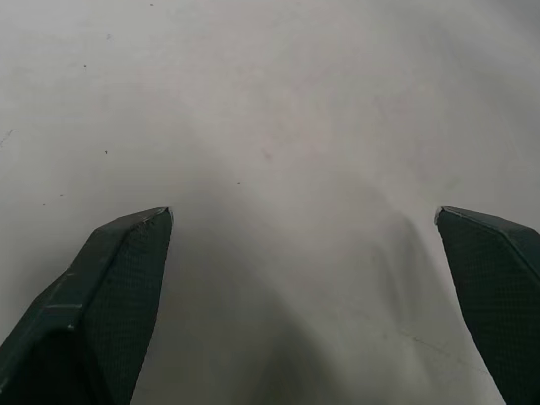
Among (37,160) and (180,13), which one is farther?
(180,13)

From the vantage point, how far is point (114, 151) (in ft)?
0.391

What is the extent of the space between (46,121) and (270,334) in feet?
0.309

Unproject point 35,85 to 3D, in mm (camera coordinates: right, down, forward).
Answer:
(-77, -38, 129)

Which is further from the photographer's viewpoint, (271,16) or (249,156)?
(271,16)

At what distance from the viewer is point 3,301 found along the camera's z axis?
9.0cm

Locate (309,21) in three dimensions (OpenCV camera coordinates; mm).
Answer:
(16, -76, 165)

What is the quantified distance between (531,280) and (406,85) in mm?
105

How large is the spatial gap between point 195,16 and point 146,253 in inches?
4.49

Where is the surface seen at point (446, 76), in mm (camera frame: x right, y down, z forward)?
(72, -51, 159)

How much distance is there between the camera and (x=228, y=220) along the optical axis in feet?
0.357

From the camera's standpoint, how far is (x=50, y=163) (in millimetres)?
114

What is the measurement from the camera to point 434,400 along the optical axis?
91mm

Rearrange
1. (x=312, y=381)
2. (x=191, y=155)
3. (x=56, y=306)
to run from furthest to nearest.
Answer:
1. (x=191, y=155)
2. (x=312, y=381)
3. (x=56, y=306)

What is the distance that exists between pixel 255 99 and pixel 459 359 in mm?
101

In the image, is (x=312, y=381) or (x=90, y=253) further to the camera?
(x=312, y=381)

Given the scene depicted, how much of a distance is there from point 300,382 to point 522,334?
0.160ft

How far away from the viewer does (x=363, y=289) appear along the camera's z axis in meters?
0.103

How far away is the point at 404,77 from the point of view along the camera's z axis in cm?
15.4

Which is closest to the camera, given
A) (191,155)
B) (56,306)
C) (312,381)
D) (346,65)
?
(56,306)

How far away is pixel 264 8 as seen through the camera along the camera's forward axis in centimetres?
16.6

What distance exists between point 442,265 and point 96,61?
0.436 feet

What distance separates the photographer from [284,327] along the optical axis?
0.322 ft
